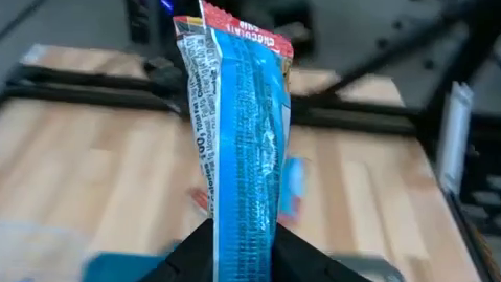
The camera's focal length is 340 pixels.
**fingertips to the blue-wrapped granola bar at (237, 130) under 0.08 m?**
Yes.

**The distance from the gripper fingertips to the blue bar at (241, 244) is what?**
2.7 cm.

